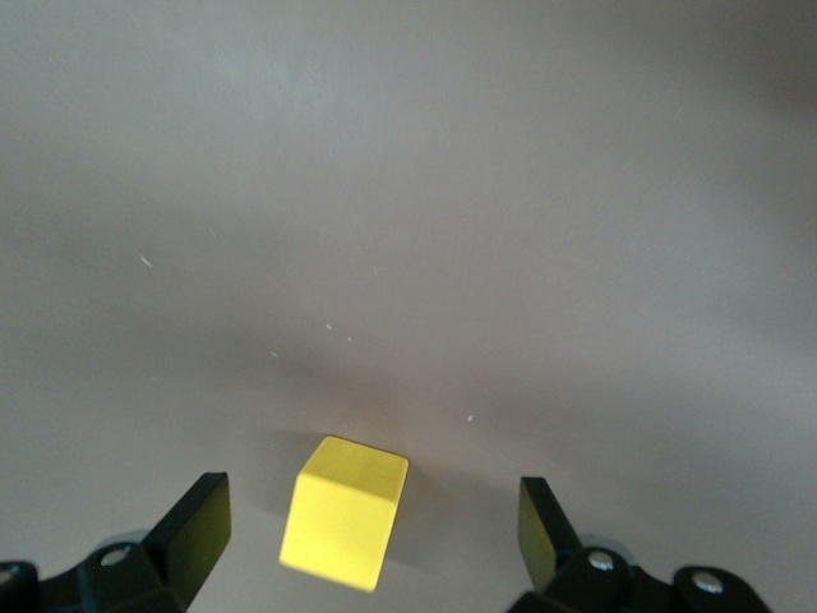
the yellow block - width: 4.9 centimeters
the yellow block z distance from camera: 23.6 centimeters
